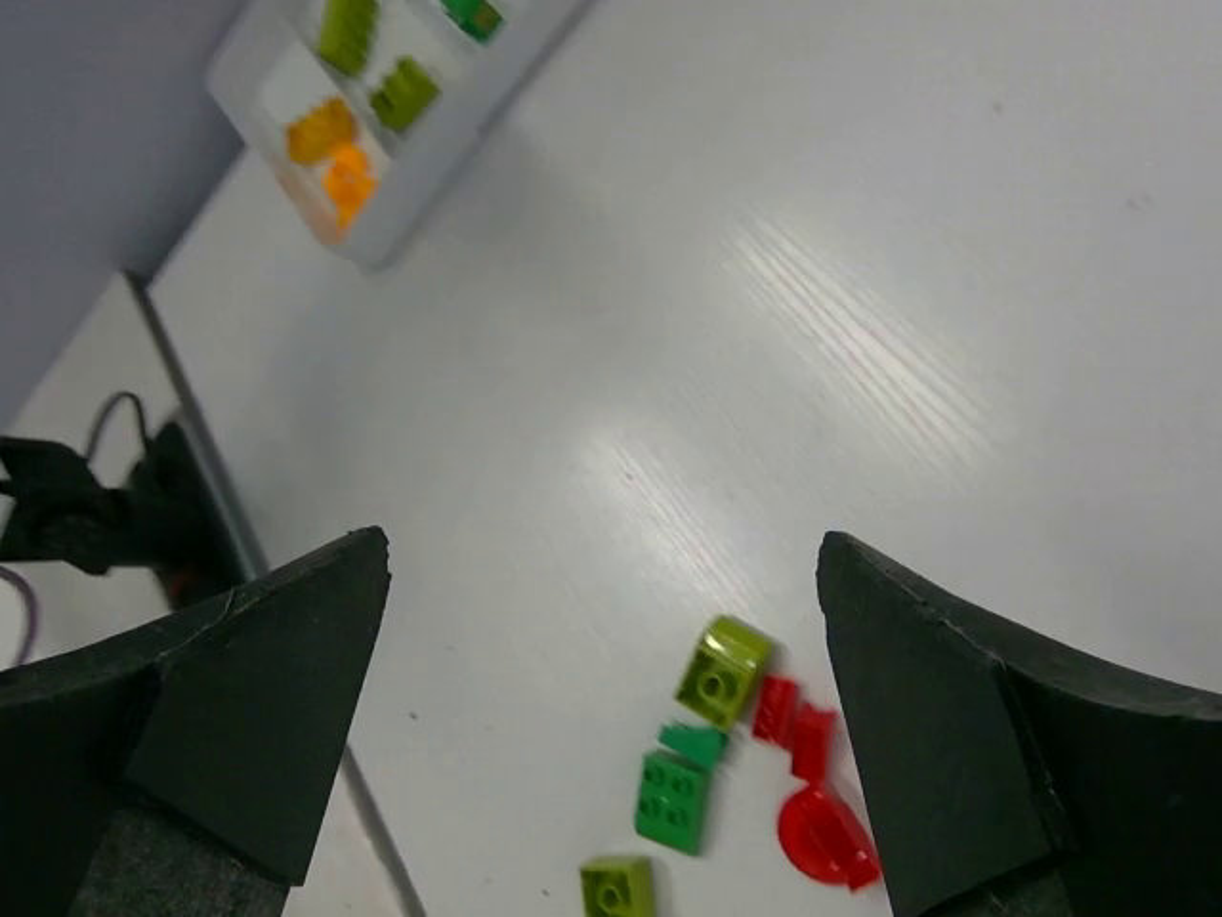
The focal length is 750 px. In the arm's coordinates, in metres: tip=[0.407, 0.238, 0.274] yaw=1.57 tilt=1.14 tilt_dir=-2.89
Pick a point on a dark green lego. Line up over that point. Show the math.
Dark green lego: pixel (673, 801)
Going straight down, the gripper lands at: (865, 583)
Error right in the image ~ -0.099 m
Error up in the image ~ -0.109 m
Image right, in the arm's axes = (cos(yaw), sin(yaw)) = (cos(1.57), sin(1.57)) = (0.001, 1.000)
Image up, in the arm's axes = (-sin(yaw), cos(yaw)) = (-1.000, 0.001)
Move = error right * image right + error up * image up = -0.099 * (0.001, 1.000) + (-0.109) * (-1.000, 0.001) = (0.109, -0.099) m
New position = tip + move = (0.407, 0.238) + (0.109, -0.099) = (0.516, 0.139) m
Length of the move = sqrt(0.109**2 + (-0.099)**2) = 0.147 m
Lined up already (within 0.02 m)? 0.147 >= 0.02, so no
